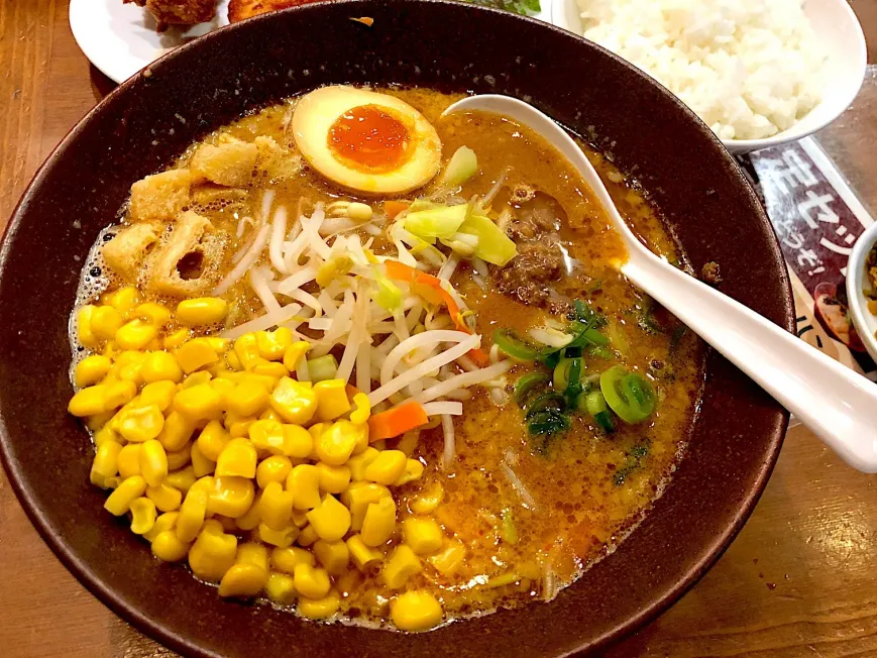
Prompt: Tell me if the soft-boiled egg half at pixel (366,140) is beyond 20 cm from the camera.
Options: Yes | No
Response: Yes

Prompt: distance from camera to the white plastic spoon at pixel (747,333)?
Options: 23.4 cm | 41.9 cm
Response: 23.4 cm

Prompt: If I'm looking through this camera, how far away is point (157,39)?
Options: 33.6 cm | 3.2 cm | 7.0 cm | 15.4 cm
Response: 33.6 cm

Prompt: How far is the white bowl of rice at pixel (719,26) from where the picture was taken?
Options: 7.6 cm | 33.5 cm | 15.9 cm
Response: 33.5 cm

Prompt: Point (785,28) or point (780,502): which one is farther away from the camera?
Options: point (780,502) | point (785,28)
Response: point (785,28)

